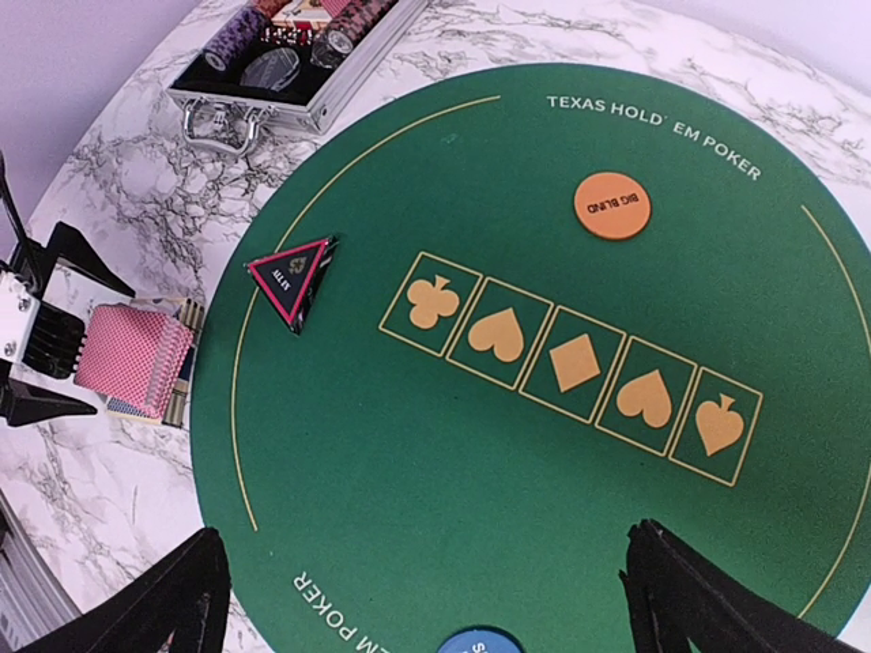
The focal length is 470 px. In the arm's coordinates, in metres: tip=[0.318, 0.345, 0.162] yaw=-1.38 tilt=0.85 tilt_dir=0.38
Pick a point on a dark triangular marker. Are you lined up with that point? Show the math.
Dark triangular marker: pixel (289, 278)
Spot straight below the gripper: (485, 523)
Gap right in the picture ≈ -0.118 m
Gap up in the picture ≈ 0.149 m
Picture right, in the arm's axes = (cos(yaw), sin(yaw)) = (cos(-1.38), sin(-1.38)) = (0.190, -0.982)
Picture up, in the arm's axes = (-sin(yaw), cos(yaw)) = (0.982, 0.190)
Move = gap right * picture right + gap up * picture up = -0.118 * (0.190, -0.982) + 0.149 * (0.982, 0.190) = (0.124, 0.144) m
Target = tip + move = (0.318, 0.345) + (0.124, 0.144) = (0.442, 0.489) m
Length of the move = sqrt(0.124^2 + 0.144^2) = 0.190 m
Lined up (within 0.02 m)? 0.190 >= 0.02, so no
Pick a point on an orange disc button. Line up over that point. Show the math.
Orange disc button: pixel (613, 204)
Spot straight below the gripper: (485, 523)
Gap right in the picture ≈ 0.091 m
Gap up in the picture ≈ 0.181 m
Picture right, in the arm's axes = (cos(yaw), sin(yaw)) = (cos(-1.38), sin(-1.38)) = (0.190, -0.982)
Picture up, in the arm's axes = (-sin(yaw), cos(yaw)) = (0.982, 0.190)
Move = gap right * picture right + gap up * picture up = 0.091 * (0.190, -0.982) + 0.181 * (0.982, 0.190) = (0.195, -0.055) m
Target = tip + move = (0.318, 0.345) + (0.195, -0.055) = (0.513, 0.290) m
Length of the move = sqrt(0.195^2 + (-0.055)^2) = 0.203 m
Lined up already (within 0.02 m)? 0.203 >= 0.02, so no
